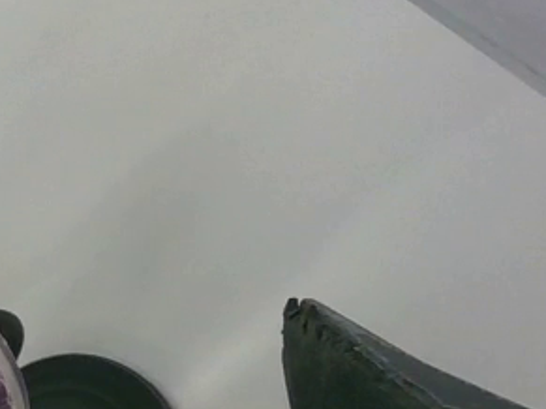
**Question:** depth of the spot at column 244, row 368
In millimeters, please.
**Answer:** 396 millimeters, roughly.

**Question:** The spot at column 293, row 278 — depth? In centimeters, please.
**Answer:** 41.4 centimeters or so.

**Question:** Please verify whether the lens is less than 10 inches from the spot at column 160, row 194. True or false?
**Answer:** False.

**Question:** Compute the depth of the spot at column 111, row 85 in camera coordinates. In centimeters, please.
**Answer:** I'd estimate 46.4 centimeters.

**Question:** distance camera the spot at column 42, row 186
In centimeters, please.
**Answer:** Roughly 43.8 centimeters from the viewpoint.

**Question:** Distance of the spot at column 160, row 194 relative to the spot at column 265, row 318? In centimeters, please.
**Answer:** Somewhere around 8.7 centimeters.

